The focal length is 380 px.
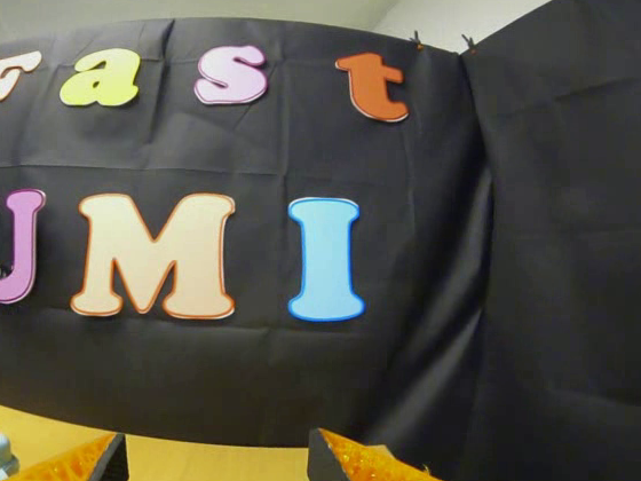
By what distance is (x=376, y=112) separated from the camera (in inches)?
38.69

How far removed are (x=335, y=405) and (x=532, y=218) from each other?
69.5cm

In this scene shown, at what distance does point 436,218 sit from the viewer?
2.972ft

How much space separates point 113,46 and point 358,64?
793 mm

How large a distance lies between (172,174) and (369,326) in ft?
2.056

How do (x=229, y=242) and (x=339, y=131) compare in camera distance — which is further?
(x=339, y=131)

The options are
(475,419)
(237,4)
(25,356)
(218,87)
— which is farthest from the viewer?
(237,4)

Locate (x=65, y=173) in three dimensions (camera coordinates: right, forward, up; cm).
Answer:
(-62.9, 75.2, 21.7)

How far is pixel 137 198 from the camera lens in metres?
0.789

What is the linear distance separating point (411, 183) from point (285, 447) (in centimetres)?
80.4

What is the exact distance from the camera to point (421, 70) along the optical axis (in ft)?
3.461

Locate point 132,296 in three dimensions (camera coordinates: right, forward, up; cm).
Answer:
(-41.9, 72.9, -13.8)

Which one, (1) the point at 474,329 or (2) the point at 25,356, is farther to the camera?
(1) the point at 474,329

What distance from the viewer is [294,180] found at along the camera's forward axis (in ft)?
2.918

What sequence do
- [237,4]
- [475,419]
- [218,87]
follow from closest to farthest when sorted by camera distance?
[475,419], [218,87], [237,4]

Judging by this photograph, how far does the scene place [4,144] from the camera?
71.8 cm

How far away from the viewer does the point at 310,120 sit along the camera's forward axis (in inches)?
37.23

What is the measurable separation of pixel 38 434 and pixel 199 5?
110.95 inches

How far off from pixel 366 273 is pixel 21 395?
961 millimetres

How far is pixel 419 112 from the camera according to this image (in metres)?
1.006

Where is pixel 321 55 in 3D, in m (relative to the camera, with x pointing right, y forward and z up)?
(0.041, 1.026, 0.661)

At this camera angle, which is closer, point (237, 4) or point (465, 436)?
point (465, 436)

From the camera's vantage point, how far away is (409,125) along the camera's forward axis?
0.989 metres
